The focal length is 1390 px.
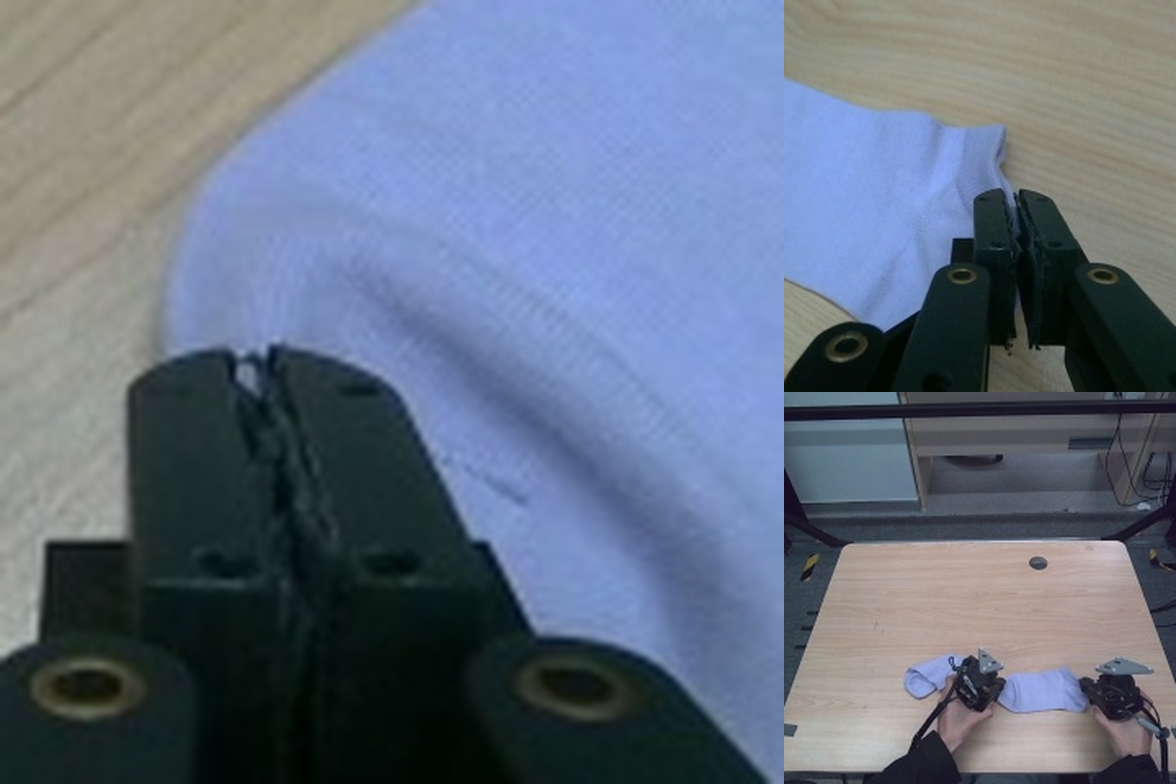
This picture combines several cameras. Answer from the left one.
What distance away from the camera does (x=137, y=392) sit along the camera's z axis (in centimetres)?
9.6

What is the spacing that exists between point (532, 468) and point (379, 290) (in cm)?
1.9

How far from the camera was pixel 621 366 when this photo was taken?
115mm

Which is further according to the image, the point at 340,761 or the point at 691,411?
the point at 691,411

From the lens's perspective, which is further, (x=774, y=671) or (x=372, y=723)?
(x=774, y=671)

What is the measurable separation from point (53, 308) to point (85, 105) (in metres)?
0.023

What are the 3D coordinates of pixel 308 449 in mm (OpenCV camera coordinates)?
(-5, 4, 89)

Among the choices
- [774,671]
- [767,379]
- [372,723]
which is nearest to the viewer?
[372,723]

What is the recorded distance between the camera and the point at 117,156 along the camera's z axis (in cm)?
13.5

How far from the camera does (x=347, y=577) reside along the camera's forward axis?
76mm

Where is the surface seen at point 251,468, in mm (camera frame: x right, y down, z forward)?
(-9, 5, 88)

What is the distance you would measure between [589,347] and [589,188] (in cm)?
3.4

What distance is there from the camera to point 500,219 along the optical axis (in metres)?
0.125

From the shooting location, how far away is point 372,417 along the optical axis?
0.093 m

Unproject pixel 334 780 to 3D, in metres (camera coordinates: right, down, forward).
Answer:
(-0.003, 0.022, 0.078)

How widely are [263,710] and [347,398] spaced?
2.6cm

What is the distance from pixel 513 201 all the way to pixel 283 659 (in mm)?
64

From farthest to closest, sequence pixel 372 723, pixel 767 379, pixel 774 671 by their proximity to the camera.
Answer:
1. pixel 767 379
2. pixel 774 671
3. pixel 372 723

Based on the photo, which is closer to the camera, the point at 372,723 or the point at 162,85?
the point at 372,723

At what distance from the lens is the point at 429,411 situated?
0.112 meters

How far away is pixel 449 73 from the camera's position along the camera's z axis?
0.482 feet

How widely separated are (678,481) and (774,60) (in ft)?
0.212

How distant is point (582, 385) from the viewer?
11.1cm
